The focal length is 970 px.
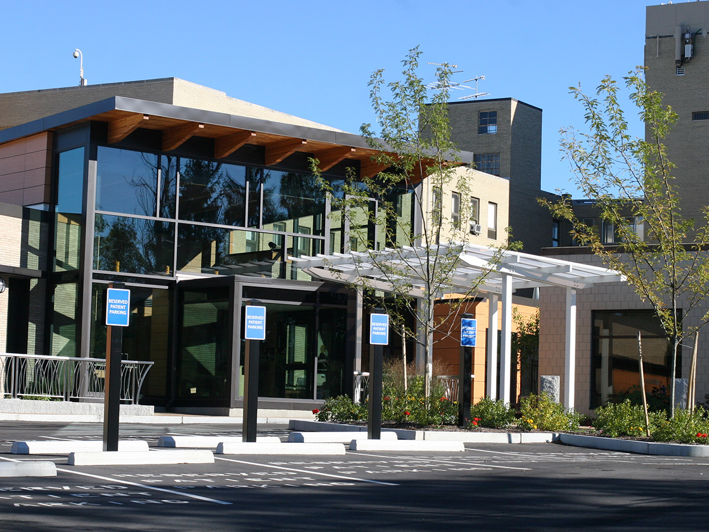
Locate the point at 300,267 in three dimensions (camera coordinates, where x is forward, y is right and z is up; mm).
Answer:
(23958, -1342, -42)

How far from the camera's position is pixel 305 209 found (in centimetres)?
2594

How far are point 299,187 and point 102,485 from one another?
17074 mm

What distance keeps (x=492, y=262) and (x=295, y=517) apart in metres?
11.6

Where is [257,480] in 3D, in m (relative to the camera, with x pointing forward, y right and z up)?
(10.51, -1.05, -2.31)

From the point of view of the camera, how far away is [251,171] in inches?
991

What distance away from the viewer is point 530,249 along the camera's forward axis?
52.8 m

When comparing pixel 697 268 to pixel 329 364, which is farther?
pixel 329 364

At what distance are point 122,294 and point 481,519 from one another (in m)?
5.14

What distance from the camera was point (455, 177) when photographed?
3286 cm

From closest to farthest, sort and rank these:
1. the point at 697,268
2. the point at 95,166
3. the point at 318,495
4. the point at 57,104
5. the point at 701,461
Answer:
the point at 318,495 < the point at 701,461 < the point at 697,268 < the point at 95,166 < the point at 57,104

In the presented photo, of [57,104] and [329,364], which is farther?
[57,104]

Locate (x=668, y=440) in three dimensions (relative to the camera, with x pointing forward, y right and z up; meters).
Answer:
(16.02, 5.21, -2.89)

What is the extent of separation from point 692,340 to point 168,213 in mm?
13771

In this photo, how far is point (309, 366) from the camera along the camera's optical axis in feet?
79.8

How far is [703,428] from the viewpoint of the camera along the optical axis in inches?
627

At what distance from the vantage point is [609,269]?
22.4 metres

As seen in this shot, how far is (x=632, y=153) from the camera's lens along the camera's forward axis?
17927 millimetres

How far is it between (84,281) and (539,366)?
40.6 ft

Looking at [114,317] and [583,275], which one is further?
[583,275]

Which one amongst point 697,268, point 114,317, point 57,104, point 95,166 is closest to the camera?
point 114,317

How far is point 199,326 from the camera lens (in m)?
23.7

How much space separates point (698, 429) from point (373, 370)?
552cm
